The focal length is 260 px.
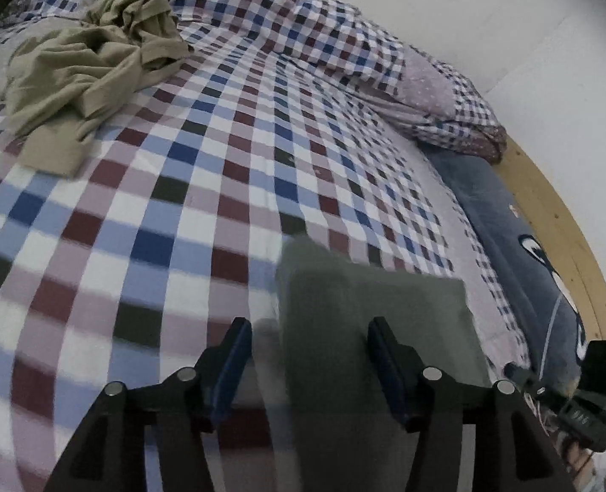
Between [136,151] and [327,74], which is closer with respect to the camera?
[136,151]

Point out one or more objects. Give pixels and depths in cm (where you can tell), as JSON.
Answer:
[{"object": "grey folded garment", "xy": [372, 315]}, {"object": "olive-tan garment", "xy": [88, 72]}, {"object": "checked bed", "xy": [236, 140], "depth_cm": 23.5}, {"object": "blue pillow", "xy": [521, 242], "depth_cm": 58.8}]

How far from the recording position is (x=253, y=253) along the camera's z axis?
172mm

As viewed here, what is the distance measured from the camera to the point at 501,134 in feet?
2.511

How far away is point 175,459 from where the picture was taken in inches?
1.59

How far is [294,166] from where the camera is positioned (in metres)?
0.262

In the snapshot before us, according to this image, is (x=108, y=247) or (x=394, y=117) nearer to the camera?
(x=108, y=247)

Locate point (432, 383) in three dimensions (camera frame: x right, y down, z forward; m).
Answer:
(0.040, 0.043, 0.066)

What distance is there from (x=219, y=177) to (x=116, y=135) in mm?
97

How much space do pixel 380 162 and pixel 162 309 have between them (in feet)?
1.432

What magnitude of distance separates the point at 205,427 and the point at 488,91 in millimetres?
1718

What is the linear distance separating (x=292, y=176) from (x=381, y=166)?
259 mm

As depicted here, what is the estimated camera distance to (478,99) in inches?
28.05

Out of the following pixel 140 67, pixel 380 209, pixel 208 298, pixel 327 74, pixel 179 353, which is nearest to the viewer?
pixel 179 353

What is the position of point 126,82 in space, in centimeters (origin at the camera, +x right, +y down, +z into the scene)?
(-16.4, -15.3, 16.5)

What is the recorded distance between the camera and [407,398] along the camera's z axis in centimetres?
6.6

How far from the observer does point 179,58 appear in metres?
0.261

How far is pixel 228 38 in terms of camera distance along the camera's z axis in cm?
42.5
